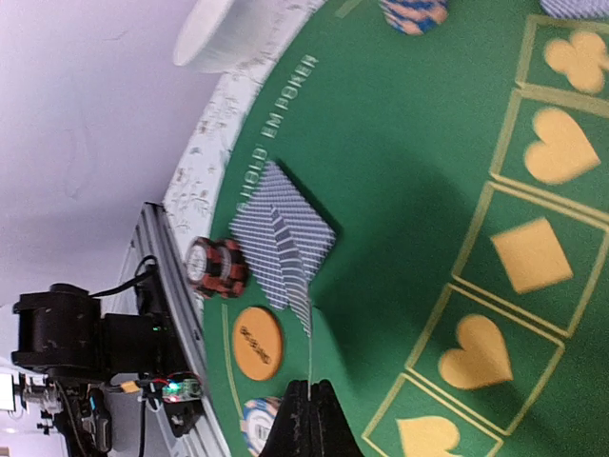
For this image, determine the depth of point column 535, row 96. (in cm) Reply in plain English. The depth of point column 535, row 96 is 10.7 cm.
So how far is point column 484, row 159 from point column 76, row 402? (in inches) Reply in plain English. The distance separating point column 484, row 159 and point column 76, row 402 is roughly 28.7 in.
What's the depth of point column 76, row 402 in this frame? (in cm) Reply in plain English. Point column 76, row 402 has a depth from the camera of 46.0 cm.
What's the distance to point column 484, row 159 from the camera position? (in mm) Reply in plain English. Relative to the camera, point column 484, row 159 sits at a depth of 122 mm.
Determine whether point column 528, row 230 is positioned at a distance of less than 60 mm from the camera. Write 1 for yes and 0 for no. 0
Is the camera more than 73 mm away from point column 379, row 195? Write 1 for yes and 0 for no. 1
